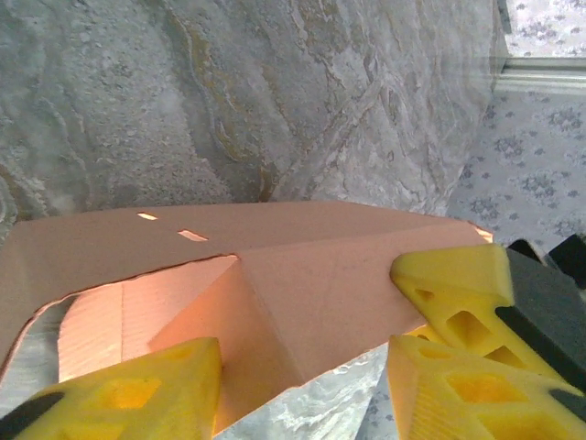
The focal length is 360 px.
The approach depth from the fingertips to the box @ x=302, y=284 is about 1.6 cm.
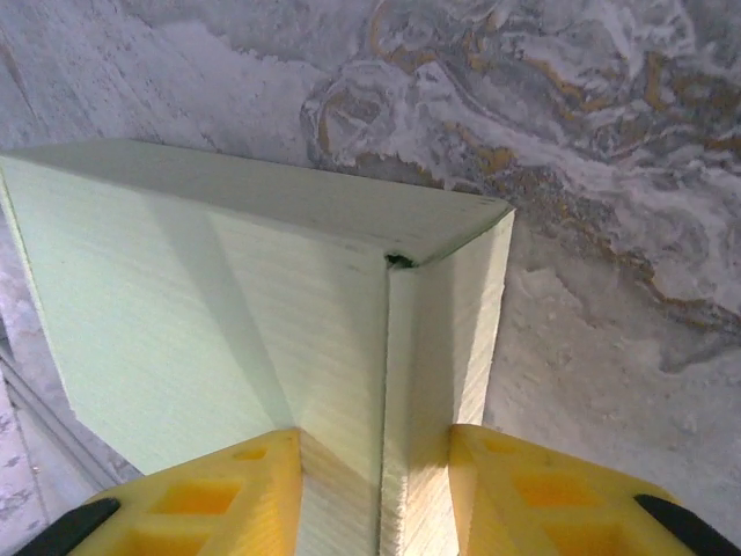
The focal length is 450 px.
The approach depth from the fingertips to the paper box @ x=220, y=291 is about 1.2 cm.
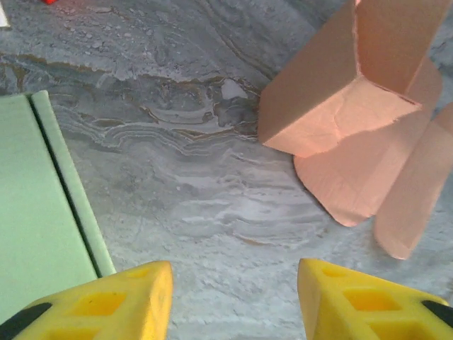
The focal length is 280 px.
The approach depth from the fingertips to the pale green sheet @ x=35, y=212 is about 1.7 cm.
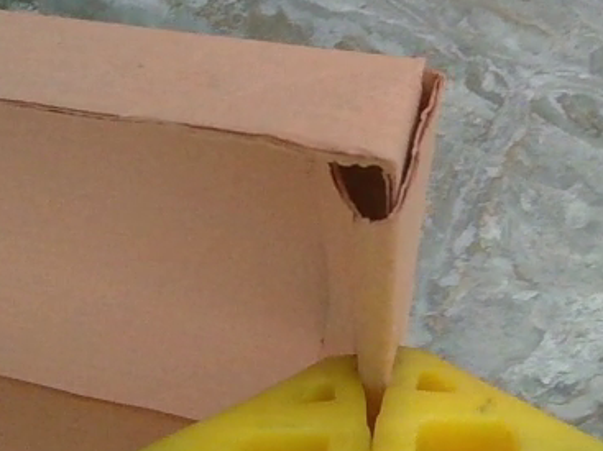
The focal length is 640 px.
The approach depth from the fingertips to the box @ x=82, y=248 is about 4.9 cm.
